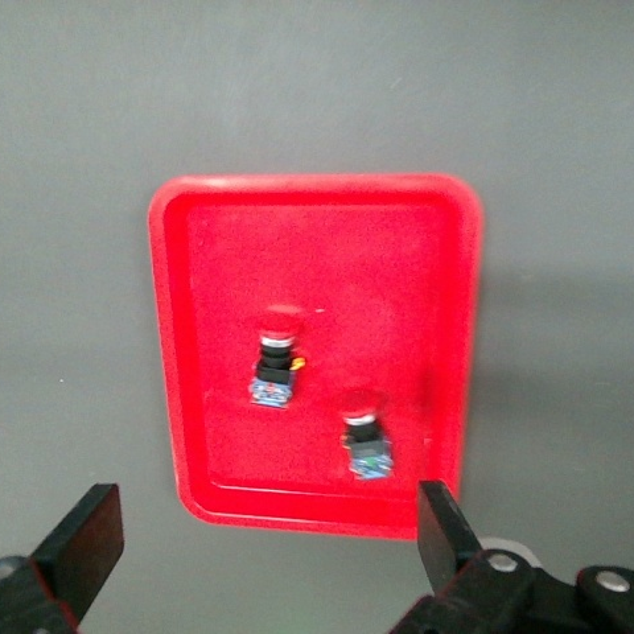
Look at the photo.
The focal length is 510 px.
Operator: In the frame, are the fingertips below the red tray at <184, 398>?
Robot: Yes.
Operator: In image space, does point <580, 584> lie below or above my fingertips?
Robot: Point <580, 584> appears below the fingertips in the photo.
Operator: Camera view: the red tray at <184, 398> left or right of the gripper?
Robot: Left, judging by the image.
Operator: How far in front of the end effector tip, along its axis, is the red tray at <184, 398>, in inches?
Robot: Still 12.4 inches.
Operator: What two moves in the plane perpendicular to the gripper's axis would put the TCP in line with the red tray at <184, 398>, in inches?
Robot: Shift 4.0 inches left and 1.4 inches down.
